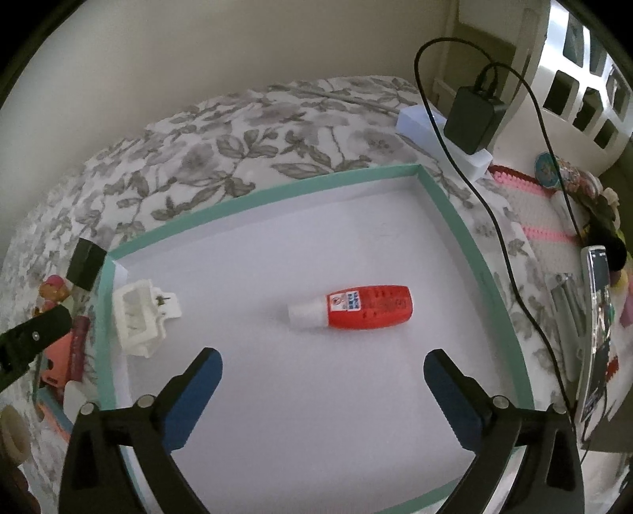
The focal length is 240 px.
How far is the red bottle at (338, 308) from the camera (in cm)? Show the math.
Physical size ≈ 7.3 cm
Endpoints: (289, 312), (412, 304)
Size in pixels = sqrt((412 - 289)^2 + (312 - 304)^2) = 123 px
Depth = focal length * physical size / size in pixels = 240 * 7.3 / 123 = 14.2 cm
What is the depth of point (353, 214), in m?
0.18
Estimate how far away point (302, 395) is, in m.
0.14
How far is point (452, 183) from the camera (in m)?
0.20
